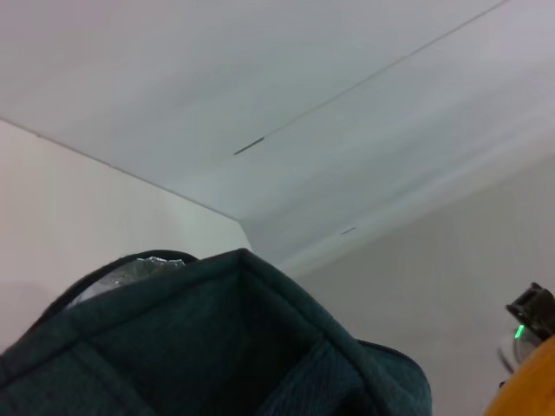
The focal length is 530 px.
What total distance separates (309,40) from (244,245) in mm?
465

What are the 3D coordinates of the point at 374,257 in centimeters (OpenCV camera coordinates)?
(28.5, 13.2, 147.5)

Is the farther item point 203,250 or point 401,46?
point 203,250

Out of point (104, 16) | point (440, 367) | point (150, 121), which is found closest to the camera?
point (104, 16)

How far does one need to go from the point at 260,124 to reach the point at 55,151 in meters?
0.227

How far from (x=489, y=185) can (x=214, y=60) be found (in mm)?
1142

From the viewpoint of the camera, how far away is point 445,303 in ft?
4.667

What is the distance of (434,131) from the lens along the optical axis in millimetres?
855

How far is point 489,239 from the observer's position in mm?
1410

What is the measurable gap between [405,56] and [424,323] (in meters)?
1.003

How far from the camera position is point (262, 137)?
64.5 centimetres

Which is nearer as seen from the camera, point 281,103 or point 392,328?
point 281,103

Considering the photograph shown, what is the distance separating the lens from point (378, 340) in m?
1.453

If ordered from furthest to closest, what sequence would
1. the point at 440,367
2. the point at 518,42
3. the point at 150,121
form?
the point at 440,367, the point at 518,42, the point at 150,121

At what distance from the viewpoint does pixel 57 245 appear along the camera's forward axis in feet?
1.407

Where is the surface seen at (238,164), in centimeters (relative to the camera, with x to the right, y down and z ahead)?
(-4.4, -6.1, 69.4)

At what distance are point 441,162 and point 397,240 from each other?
0.457 metres

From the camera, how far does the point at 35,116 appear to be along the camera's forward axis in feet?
1.468

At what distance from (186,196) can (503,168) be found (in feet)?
2.945

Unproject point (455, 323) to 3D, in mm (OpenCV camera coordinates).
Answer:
(487, 301, 1413)

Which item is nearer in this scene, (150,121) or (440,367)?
(150,121)

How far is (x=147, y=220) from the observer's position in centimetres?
59.8

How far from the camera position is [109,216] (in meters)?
0.526
